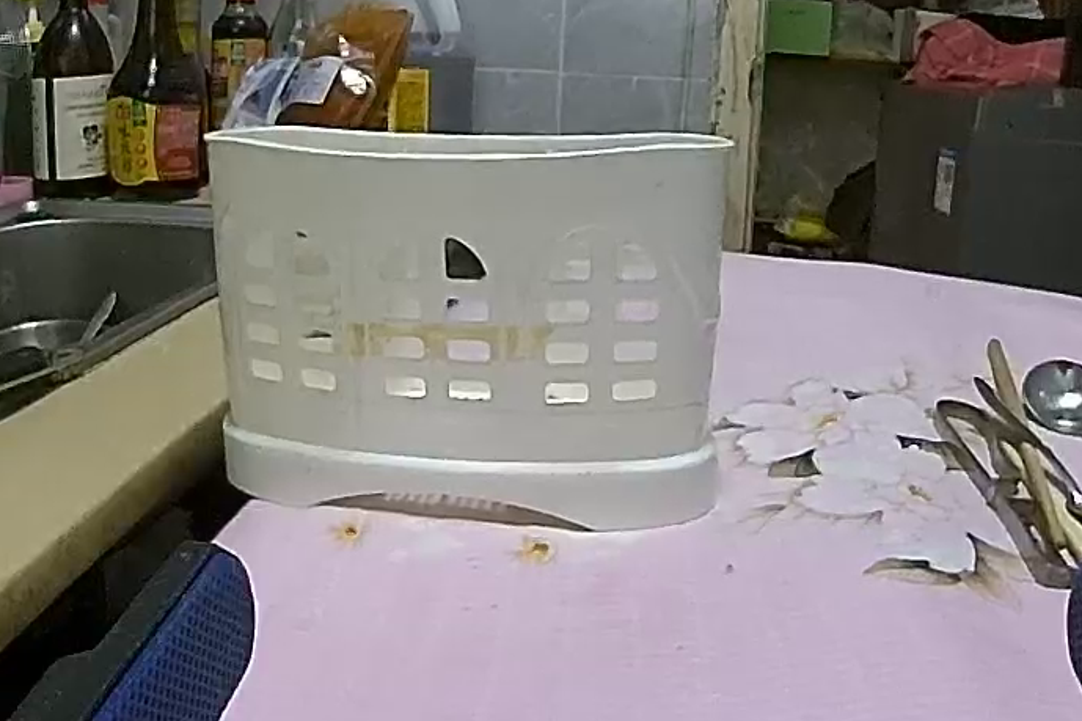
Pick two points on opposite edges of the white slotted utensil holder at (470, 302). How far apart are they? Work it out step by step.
Actual size ≈ 17.9 cm
Edge pixels: (222, 323), (718, 334)
Size in pixels = √((718 - 222)² + (334 - 323)²) = 496 px
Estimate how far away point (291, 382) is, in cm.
32.1
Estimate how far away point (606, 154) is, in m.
0.301
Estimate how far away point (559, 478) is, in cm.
32.0
